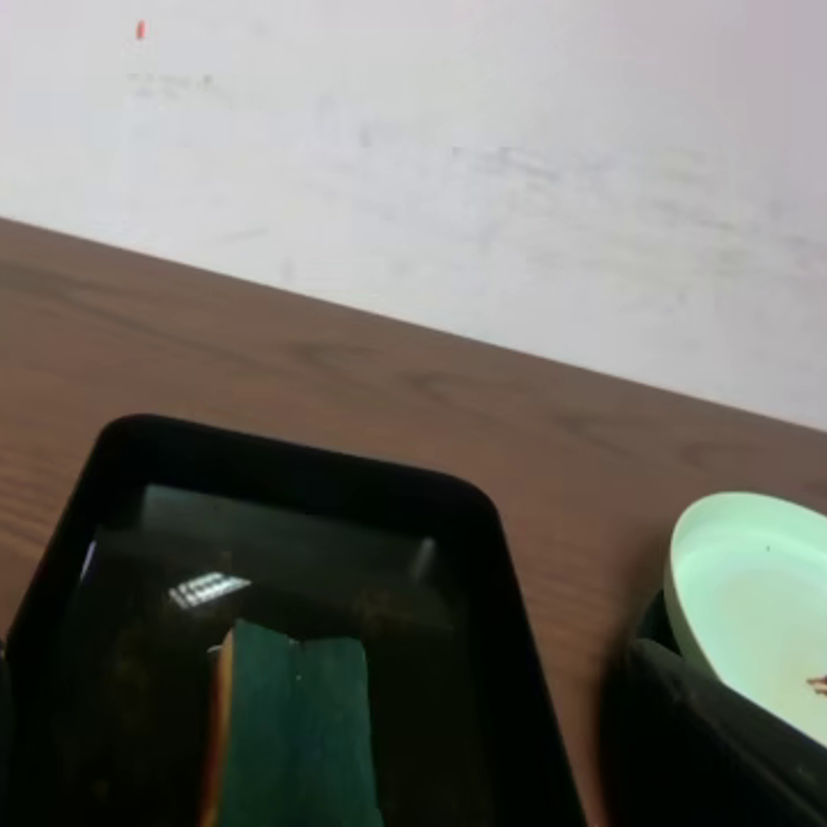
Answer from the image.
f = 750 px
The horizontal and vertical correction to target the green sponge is 0 inches to the left and 5 inches down.
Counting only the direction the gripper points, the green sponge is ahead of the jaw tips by 3 inches.
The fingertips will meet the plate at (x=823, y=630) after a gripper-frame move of 10 inches to the right, 7 inches down and 8 inches forward.
